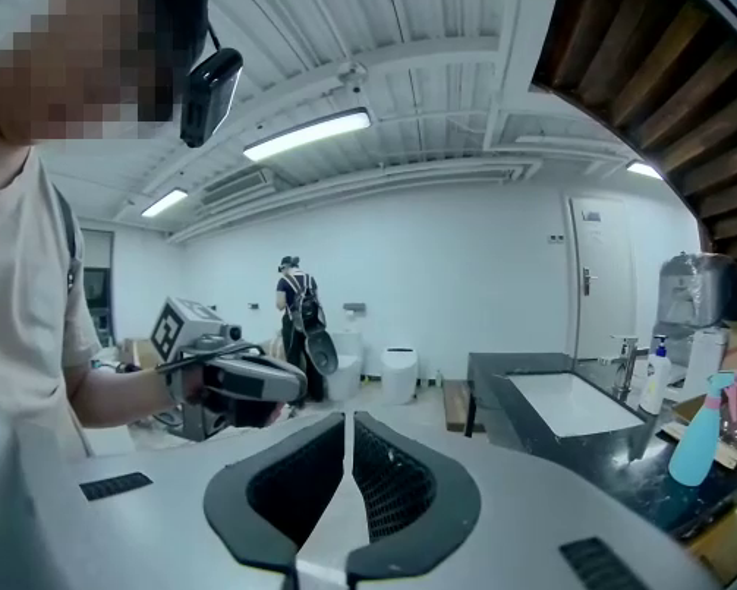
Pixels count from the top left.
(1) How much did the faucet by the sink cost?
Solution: The photo doesn't show what the faucet cost, so I can't tell.
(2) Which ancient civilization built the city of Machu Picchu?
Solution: The Inca built Machu Picchu in the 15th century.
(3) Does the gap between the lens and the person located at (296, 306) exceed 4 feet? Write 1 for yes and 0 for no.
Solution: 1
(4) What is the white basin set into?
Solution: The white basin is set into the dark, shiny countertop on the right.
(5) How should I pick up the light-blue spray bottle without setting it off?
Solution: Grip it around the body and keep your fingers off the trigger.
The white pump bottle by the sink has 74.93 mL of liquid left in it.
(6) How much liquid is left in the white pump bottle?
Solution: 74.93 mL
